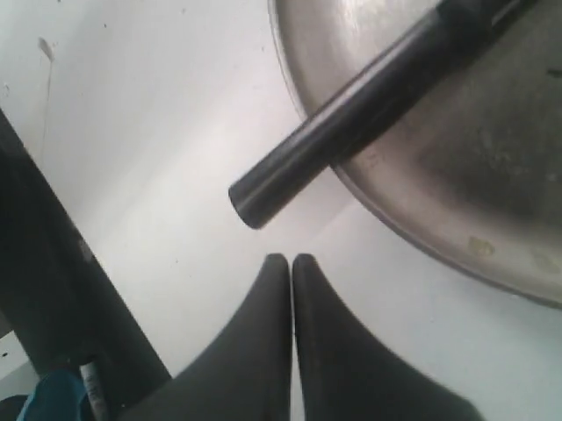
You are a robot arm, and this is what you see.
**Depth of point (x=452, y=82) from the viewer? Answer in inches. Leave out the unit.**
6.7

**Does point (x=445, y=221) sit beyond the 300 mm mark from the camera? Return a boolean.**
False

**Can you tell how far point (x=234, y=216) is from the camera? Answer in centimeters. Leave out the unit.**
23.8

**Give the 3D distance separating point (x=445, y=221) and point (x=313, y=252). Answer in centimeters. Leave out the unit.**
6.6

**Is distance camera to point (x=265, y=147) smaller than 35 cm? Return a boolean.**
True

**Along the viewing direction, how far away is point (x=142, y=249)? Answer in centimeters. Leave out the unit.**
27.5

